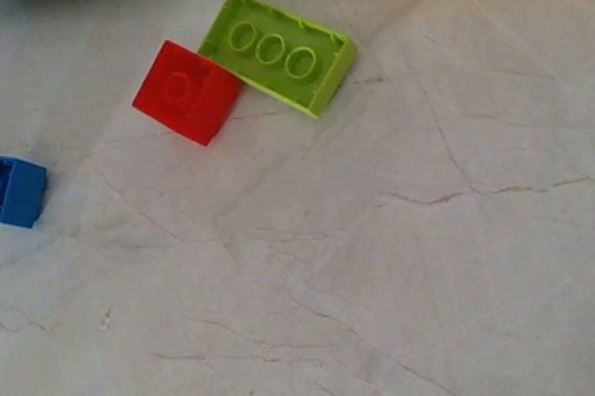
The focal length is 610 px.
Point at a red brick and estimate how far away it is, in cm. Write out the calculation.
Position in the image: (187, 92)
Endpoints: (147, 73), (228, 115)
Span in pixels = √((228 − 147)² + (115 − 73)²) = 91 px
Actual span ≈ 3.8 cm
Distance from the camera = focal length × actual span ÷ span in pixels = 610 × 3.8 ÷ 91 = 25.5 cm
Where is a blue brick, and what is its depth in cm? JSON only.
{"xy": [3, 191], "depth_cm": 28.8}
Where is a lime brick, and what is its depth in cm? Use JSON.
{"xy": [275, 51], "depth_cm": 24.6}
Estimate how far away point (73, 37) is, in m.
0.32
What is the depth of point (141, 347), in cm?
26.1
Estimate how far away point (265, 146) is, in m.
0.25
